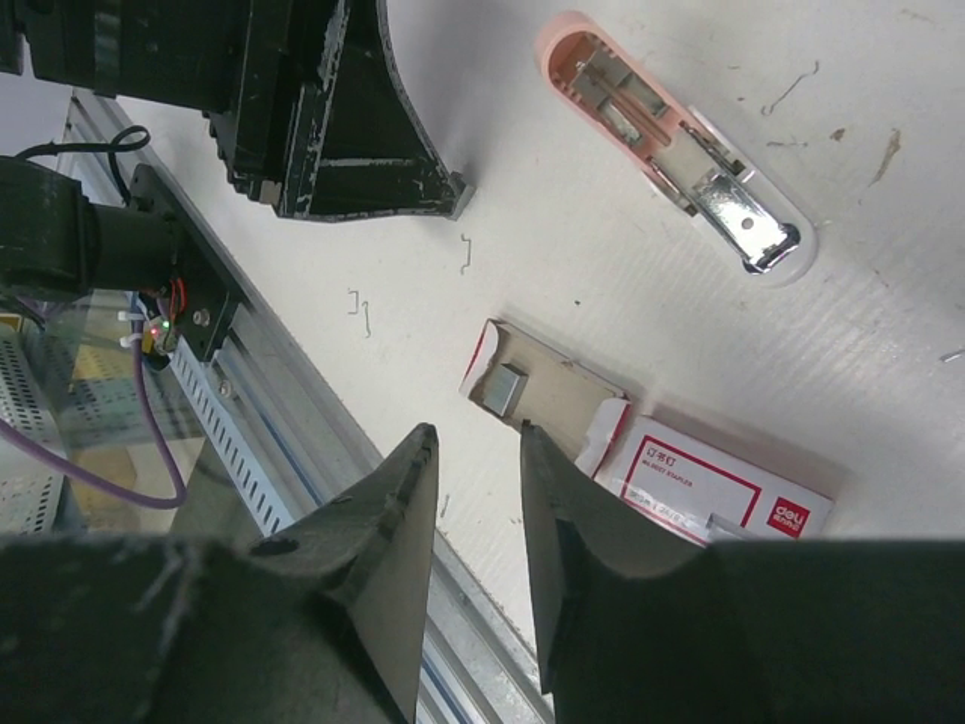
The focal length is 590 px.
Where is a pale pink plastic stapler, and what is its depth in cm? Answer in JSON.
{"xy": [668, 139], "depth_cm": 19.8}
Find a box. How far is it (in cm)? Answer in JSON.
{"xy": [520, 380], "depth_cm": 25.7}
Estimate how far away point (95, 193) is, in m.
0.58
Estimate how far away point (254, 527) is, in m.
0.41
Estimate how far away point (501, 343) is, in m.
0.27
